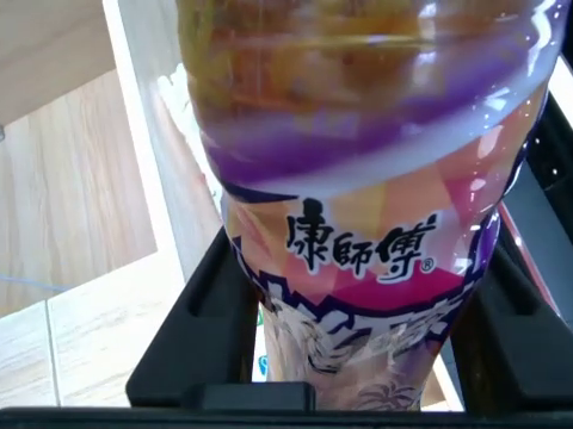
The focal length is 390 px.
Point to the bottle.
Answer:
[381, 179]

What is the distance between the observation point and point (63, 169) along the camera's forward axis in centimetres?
114.5

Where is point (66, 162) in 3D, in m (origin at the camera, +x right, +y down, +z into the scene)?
(-0.610, -0.145, 1.150)

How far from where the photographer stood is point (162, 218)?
36.8 cm

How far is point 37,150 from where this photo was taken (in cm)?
119.9

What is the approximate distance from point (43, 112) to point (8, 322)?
40.56 inches

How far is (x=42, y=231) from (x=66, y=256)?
119mm

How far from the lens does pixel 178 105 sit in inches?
17.15

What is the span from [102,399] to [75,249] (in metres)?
0.816

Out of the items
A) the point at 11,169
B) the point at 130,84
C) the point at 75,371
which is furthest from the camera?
the point at 11,169

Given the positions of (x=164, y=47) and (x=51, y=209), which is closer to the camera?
(x=164, y=47)

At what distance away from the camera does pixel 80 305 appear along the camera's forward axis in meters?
0.372

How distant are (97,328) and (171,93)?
0.819ft

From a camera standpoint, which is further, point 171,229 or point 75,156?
point 75,156

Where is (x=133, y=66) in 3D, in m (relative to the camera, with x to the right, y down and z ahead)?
(-0.165, -0.162, 0.443)

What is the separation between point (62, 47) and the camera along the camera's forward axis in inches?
41.77

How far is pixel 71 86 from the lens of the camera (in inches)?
46.31

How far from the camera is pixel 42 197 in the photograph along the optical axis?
1.147 m
